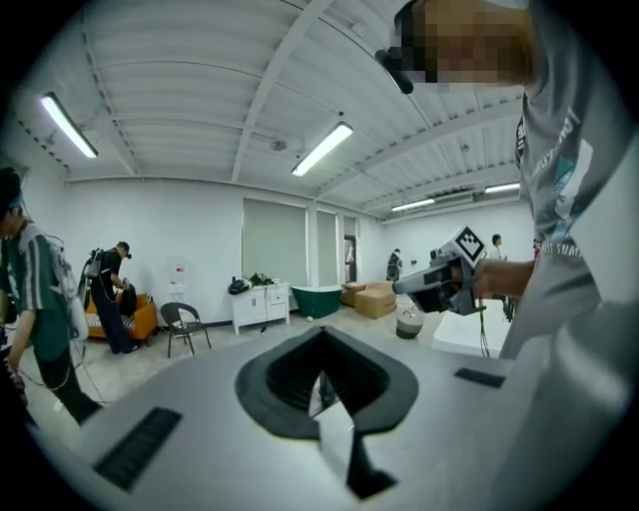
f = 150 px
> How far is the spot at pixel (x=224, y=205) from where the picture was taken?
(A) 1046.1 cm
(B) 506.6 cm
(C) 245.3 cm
(C)
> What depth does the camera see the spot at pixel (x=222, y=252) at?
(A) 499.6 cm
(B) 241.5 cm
(B)
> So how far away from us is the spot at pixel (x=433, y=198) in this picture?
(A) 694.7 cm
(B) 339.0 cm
(B)
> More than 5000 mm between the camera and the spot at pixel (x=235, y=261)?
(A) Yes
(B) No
(B)
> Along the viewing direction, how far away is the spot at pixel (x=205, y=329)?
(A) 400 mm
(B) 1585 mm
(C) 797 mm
(B)
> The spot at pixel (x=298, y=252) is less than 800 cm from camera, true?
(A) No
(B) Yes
(B)
